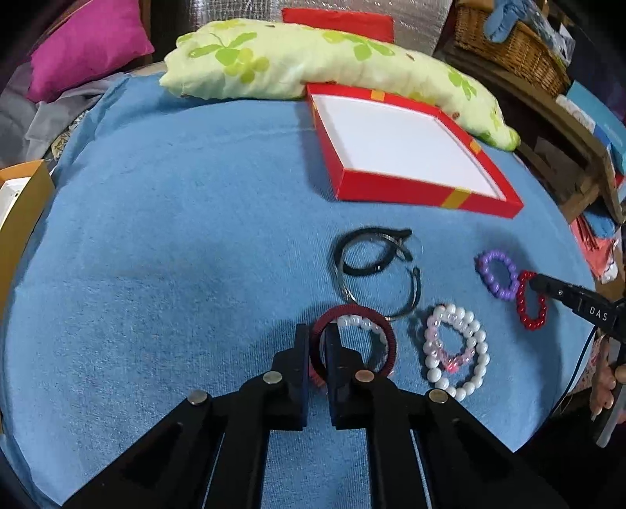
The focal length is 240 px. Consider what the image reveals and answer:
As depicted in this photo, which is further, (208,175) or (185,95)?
(185,95)

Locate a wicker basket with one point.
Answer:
(513, 47)

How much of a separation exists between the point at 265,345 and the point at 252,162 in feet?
0.567

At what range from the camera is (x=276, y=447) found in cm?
10.2

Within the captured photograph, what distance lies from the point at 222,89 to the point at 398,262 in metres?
0.351

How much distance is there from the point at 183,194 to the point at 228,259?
8.6cm

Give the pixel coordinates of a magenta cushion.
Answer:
(86, 42)

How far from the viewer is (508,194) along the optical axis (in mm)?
242

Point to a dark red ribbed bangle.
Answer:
(392, 346)

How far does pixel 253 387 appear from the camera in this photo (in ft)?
0.221

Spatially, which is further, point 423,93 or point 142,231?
point 423,93

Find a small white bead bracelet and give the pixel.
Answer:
[358, 322]

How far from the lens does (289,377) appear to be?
0.077 m

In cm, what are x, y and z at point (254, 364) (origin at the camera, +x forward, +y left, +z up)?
(12.4, 3.2, -5.3)

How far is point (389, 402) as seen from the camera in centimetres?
6.0

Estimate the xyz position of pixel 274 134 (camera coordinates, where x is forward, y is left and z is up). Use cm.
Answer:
(24.8, 4.4, 15.7)

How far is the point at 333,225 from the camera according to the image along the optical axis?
0.182 meters

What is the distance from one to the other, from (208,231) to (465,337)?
0.677ft

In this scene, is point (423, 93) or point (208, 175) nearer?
point (208, 175)

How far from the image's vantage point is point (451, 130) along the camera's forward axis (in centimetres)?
32.9

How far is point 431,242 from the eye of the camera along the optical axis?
18.8cm
